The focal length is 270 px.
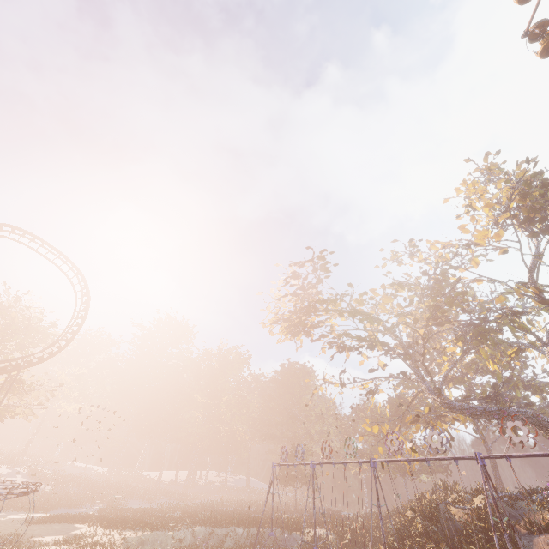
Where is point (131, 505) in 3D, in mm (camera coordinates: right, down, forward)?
(-22585, 36556, 43406)

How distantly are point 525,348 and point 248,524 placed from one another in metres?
33.2

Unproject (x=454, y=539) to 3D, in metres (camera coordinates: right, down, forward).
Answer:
(10.76, 15.90, 16.44)

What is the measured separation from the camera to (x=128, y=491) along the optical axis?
4819cm

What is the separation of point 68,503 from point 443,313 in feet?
164

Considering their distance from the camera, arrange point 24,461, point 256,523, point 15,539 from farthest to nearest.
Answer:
1. point 24,461
2. point 256,523
3. point 15,539

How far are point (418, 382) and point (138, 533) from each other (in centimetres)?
2754

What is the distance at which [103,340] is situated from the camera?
66000mm

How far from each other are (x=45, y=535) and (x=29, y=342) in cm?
2031

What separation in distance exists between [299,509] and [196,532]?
28.1 meters

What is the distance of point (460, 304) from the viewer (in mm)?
22750

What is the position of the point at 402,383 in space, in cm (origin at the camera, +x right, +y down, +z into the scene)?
(2073, 1754, 4438)

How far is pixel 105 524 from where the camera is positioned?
2420 centimetres

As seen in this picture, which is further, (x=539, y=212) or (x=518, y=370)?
(x=518, y=370)

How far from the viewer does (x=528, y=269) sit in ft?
84.8

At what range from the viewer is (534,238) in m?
26.2

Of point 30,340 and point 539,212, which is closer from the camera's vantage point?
point 539,212

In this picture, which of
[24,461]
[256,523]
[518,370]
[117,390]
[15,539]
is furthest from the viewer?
[117,390]

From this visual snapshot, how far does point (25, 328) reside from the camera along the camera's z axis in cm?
3325

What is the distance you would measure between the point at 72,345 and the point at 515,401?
77.2 metres

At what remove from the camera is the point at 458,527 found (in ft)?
55.3

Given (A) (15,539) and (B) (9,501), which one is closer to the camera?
(A) (15,539)

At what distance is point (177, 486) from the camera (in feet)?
239
